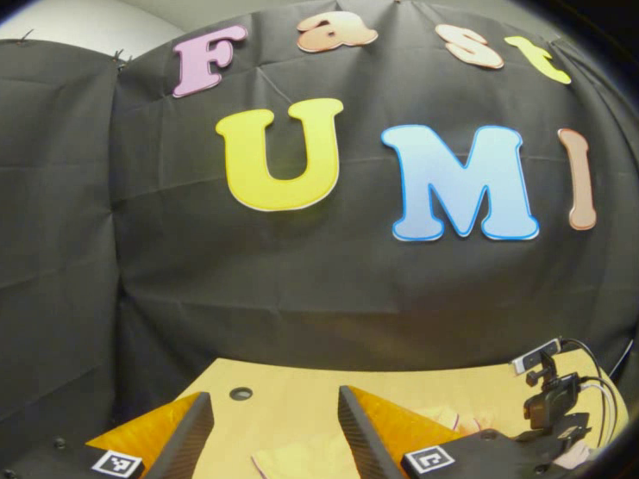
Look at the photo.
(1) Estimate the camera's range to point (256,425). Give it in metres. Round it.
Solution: 0.45 metres or so.
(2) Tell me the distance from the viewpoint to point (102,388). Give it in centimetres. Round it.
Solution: 61 centimetres or so.
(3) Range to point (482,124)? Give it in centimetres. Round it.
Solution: Point (482,124) sits about 63 centimetres away.
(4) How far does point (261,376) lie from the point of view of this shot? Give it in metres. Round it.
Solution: 0.64 metres or so.
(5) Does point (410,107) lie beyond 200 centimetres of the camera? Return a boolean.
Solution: false
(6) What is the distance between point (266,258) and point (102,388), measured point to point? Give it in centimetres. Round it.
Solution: Around 83 centimetres.
